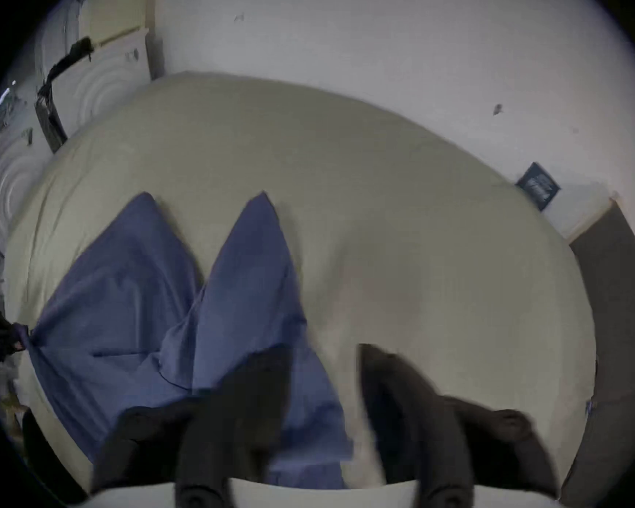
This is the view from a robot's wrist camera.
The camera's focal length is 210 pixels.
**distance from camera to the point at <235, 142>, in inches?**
approximately 11.7 in

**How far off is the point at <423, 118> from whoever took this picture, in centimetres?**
approximately 51.7 cm

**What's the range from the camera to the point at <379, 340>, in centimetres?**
approximately 17.7 cm

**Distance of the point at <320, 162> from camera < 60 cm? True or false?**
true

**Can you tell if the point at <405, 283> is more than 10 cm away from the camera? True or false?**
true

